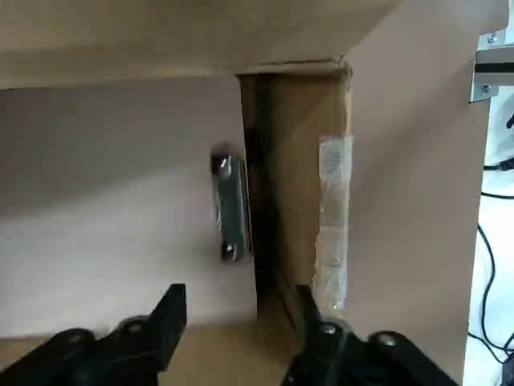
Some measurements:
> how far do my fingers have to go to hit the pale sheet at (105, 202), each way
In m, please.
left 0.116, up 0.035, forward 0.096
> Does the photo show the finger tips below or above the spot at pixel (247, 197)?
below
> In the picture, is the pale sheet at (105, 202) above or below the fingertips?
above
